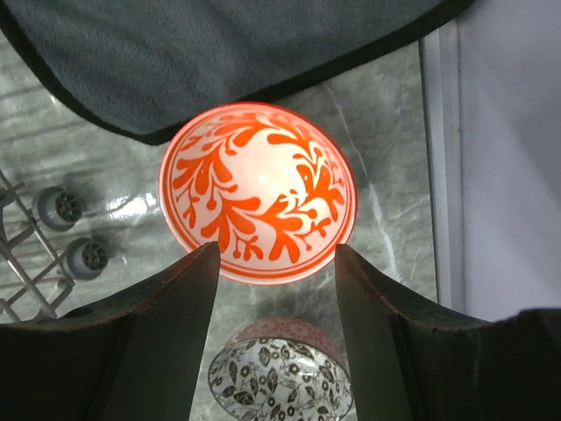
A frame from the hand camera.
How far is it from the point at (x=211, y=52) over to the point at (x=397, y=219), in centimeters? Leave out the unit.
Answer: 17.1
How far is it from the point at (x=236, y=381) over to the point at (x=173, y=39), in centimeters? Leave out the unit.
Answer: 27.7
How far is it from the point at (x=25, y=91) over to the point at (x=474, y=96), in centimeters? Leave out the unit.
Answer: 30.2
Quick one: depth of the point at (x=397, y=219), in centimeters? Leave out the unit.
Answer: 25.7
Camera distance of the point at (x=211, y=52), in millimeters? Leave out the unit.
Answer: 203
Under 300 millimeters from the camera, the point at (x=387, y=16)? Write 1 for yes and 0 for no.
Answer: 1
